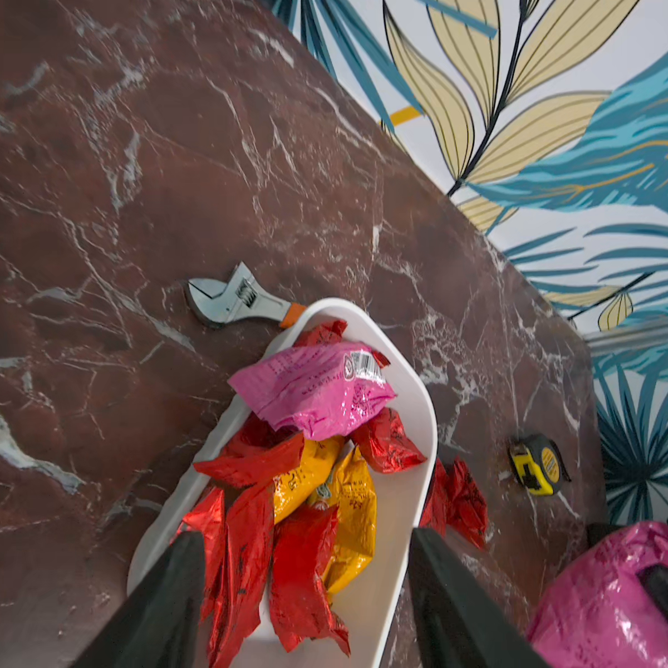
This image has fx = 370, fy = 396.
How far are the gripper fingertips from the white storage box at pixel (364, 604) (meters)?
Looks like 0.21 metres.
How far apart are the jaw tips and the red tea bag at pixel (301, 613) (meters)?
About 0.18 metres straight-line.
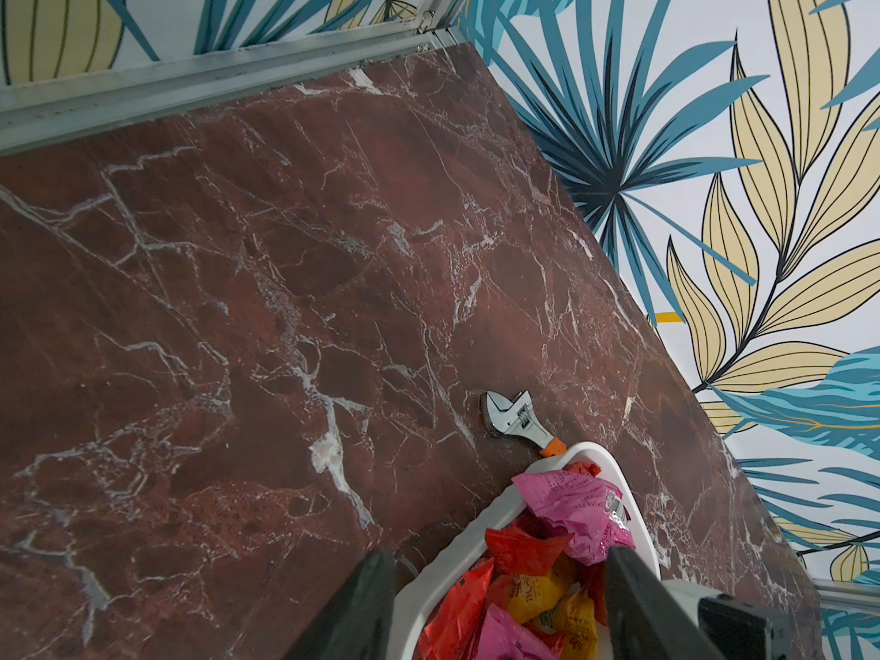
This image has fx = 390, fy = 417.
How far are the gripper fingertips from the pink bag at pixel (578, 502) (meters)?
Looks like 0.18 metres.
